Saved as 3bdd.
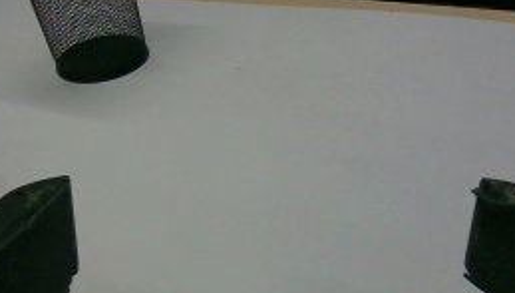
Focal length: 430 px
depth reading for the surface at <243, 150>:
27 cm
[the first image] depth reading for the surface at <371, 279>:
20 cm
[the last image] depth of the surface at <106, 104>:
33 cm
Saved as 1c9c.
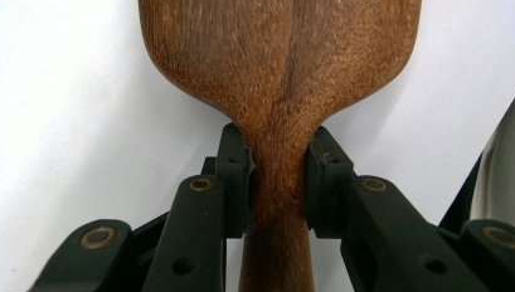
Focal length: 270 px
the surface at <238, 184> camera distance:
8 cm
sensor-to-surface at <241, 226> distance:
8 cm
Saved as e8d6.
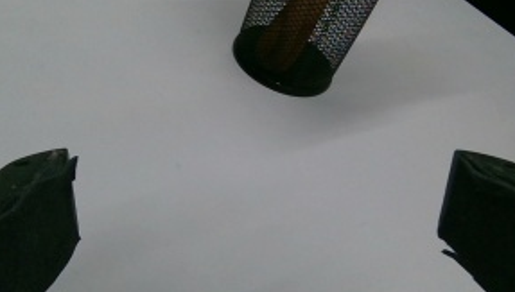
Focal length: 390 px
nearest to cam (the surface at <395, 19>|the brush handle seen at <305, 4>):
the brush handle seen at <305, 4>
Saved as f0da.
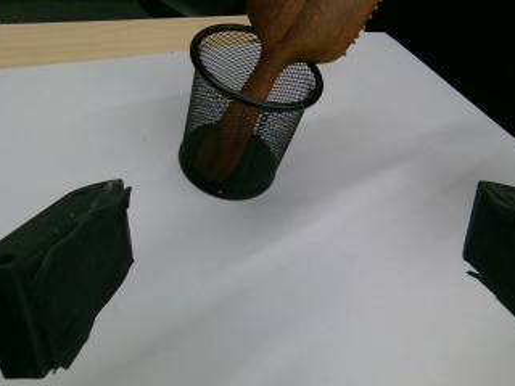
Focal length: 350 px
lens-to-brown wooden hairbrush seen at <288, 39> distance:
24 cm
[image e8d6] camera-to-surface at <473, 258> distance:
9 cm
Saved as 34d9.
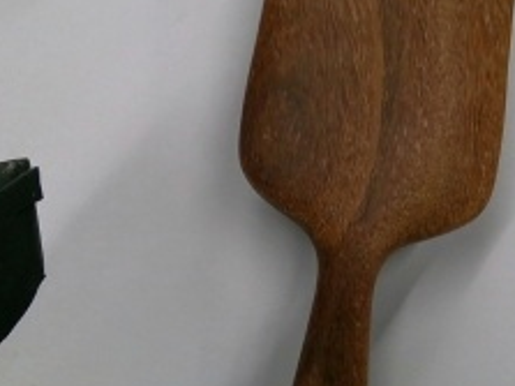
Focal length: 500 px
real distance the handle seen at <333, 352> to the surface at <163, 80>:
13 cm
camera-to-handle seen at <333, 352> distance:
15 cm
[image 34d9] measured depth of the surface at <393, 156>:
15 cm
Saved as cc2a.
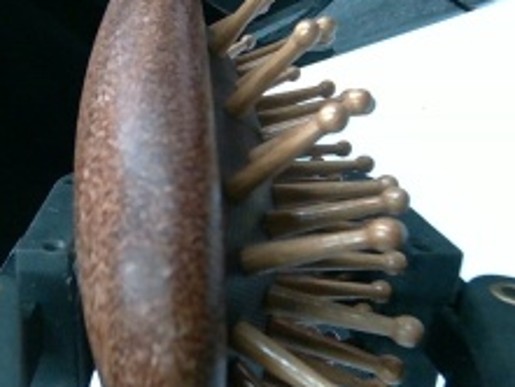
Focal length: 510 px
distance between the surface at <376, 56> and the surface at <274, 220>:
43 cm
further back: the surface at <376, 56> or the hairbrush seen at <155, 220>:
the surface at <376, 56>
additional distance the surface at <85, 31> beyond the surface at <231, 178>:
138 cm
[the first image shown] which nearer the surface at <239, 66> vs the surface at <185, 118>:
the surface at <185, 118>
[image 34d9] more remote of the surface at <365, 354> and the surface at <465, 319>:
the surface at <465, 319>
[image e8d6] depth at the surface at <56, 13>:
26 cm
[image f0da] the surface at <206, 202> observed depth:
27 cm
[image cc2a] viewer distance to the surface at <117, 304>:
6 cm
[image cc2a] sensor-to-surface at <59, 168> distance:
143 cm
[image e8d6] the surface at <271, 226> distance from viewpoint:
20 cm
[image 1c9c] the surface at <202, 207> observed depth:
6 cm
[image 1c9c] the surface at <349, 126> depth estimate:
11 cm
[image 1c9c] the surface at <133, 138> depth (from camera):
11 cm
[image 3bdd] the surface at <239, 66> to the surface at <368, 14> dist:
15 cm
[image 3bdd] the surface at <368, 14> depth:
43 cm
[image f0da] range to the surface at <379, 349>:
24 cm
